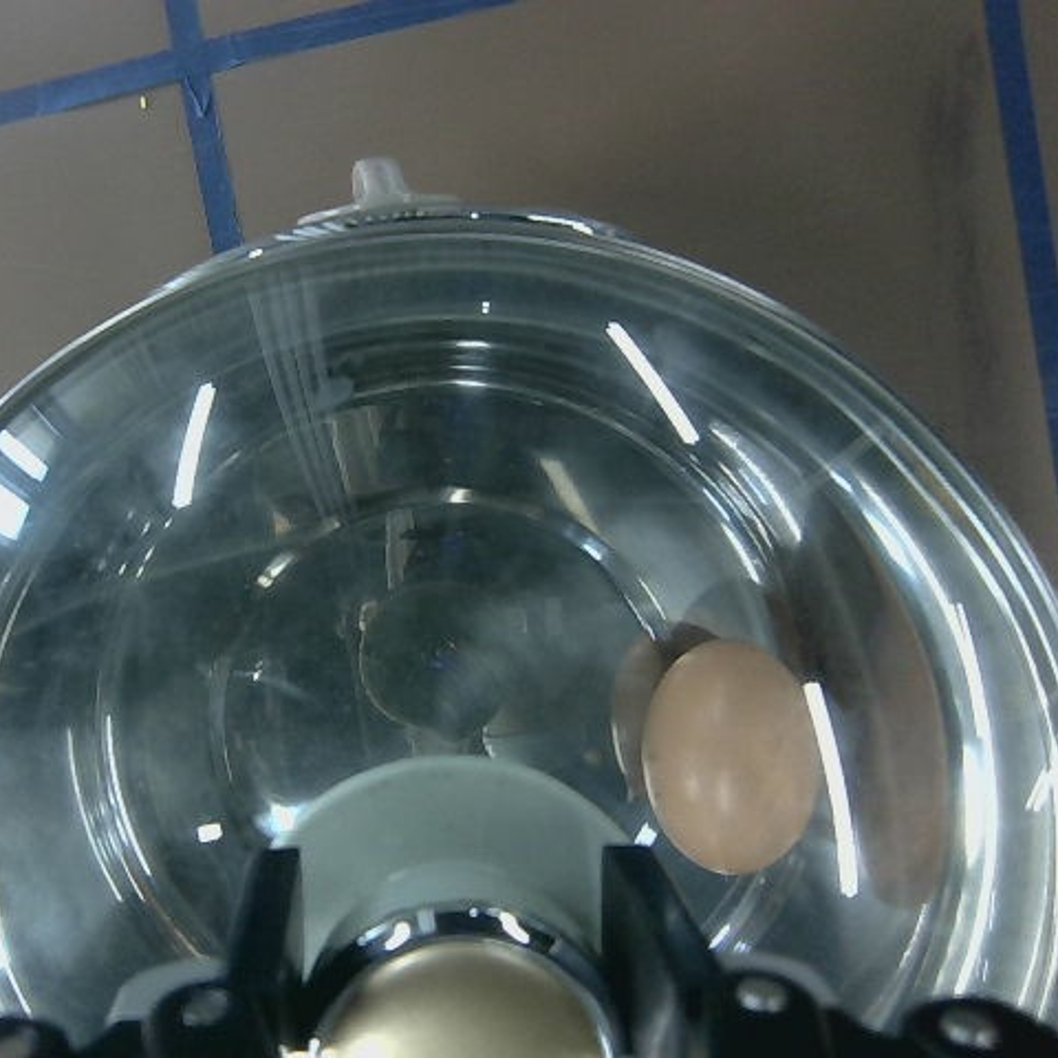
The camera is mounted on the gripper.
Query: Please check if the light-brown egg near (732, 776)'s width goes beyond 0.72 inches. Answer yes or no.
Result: yes
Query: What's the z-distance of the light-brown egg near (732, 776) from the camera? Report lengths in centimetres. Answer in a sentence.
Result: The distance from the camera to the light-brown egg near (732, 776) is 24.9 centimetres.
